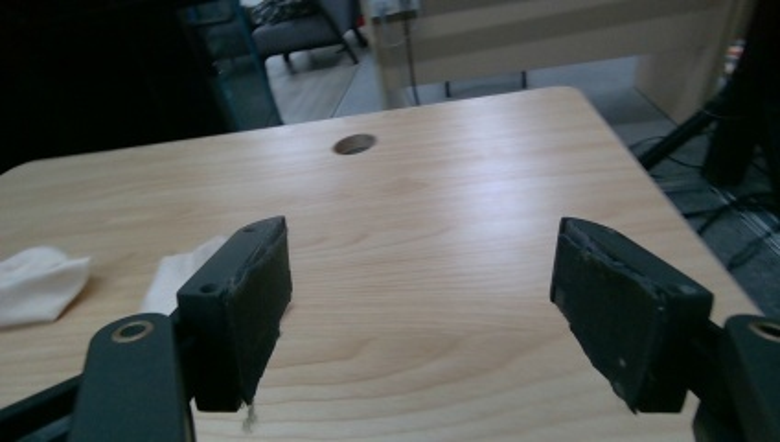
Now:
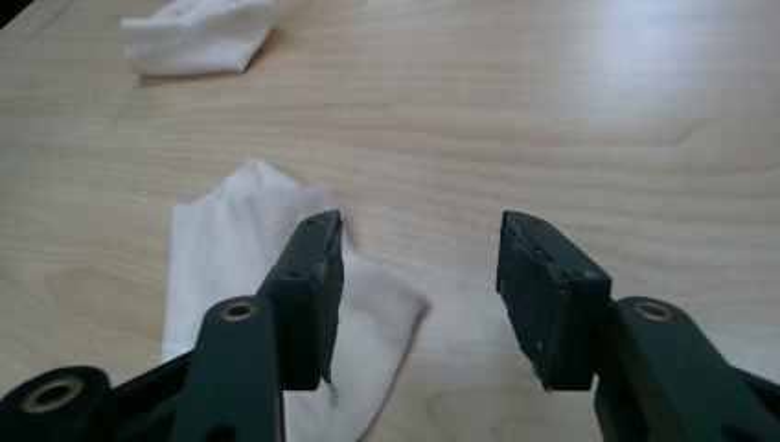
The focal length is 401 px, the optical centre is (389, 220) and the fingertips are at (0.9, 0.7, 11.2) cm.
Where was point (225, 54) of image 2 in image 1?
[38, 308]
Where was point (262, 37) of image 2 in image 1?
[77, 290]
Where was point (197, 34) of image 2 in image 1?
[13, 293]
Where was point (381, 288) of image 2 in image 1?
out of view
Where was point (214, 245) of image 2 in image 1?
out of view
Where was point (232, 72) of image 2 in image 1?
[43, 322]
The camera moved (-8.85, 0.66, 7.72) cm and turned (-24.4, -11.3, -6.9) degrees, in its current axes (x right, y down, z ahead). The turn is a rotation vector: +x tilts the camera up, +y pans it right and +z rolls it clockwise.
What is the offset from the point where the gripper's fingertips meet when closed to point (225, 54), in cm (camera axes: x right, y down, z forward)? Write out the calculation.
In image 1: (38, 308)
Lens distortion: small
With the camera's turn undone = (38, 308) rotated by (24.4, 11.3, 6.9) degrees = (157, 100)
Parallax in x = 157 − 225 = -68 px
Pixels from centre = 157 − 389 = -232 px
Depth = (focal length × move right − pixels from centre × move ahead) / parallax = (401 × (-8.85) − (-232) × 7.72) / (-68) = (-3548.85 − (-1791.04)) / (-68) = -1757.81 / (-68) = 25.9 cm
Right of the camera = (x − centre x) × depth / focal length = (225 − 389) × 25.9 / 401 = -10.6 cm
Down from the camera = (y − centre y) × depth / focal length = (54 − 220) × 25.9 / 401 = -10.7 cm
From the fingertips = (right, down, depth) − fingertips = (-10.6, -10.7, 25.9) − (0.9, 0.7, 11.2) = (-11.5, -11.4, 14.7) cm
Between the fingers? no
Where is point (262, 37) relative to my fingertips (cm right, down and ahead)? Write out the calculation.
In image 1: (77, 290)
Lens distortion: small
With the camera's turn undone = (77, 290) rotated by (24.4, 11.3, 6.9) degrees = (185, 87)
Parallax in x = 185 − 262 = -77 px
Pixels from centre = 185 − 389 = -204 px
Depth = (focal length × move right − pixels from centre × move ahead) / parallax = (401 × (-8.85) − (-204) × 7.72) / (-77) = (-3548.85 − (-1574.88)) / (-77) = -1973.97 / (-77) = 25.6 cm
Right of the camera = (x − centre x) × depth / focal length = (262 − 389) × 25.6 / 401 = -8.1 cm
Down from the camera = (y − centre y) × depth / focal length = (37 − 220) × 25.6 / 401 = -11.7 cm
From the fingertips = (right, down, depth) − fingertips = (-8.1, -11.7, 25.6) − (0.9, 0.7, 11.2) = (-9.0, -12.4, 14.4) cm
Between the fingers? no
